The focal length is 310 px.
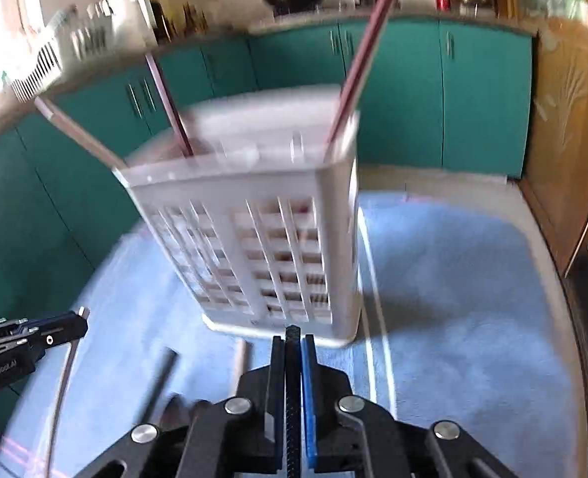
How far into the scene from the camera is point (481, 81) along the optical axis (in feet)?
3.257

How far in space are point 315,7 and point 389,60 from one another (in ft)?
1.667

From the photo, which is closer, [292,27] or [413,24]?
[413,24]

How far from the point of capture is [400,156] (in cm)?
136.6

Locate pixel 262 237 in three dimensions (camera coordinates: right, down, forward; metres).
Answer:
(-0.018, -0.001, 0.173)

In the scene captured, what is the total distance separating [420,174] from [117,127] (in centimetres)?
127.6

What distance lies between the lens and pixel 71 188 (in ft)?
1.832

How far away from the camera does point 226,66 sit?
108.3cm

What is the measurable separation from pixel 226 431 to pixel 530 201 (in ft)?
4.853

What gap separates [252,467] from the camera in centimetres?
6.1

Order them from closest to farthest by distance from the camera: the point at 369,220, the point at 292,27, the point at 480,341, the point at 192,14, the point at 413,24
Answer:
1. the point at 480,341
2. the point at 369,220
3. the point at 413,24
4. the point at 292,27
5. the point at 192,14

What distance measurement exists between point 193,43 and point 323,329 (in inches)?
42.24

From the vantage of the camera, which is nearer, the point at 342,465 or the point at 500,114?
the point at 342,465

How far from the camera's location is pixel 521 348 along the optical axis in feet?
0.599

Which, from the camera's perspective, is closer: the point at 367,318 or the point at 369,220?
the point at 367,318

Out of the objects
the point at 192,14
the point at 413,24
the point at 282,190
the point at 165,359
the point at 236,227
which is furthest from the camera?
the point at 192,14

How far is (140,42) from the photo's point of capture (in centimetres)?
76.1

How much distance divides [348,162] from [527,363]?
0.202 meters

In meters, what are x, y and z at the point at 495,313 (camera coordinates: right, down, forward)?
(0.171, 0.059, 0.214)

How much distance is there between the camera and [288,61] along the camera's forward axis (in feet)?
4.006

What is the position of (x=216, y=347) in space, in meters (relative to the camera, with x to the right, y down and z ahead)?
(-0.067, 0.091, 0.245)

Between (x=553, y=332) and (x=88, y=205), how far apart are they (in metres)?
0.841

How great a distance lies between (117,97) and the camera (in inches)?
25.45
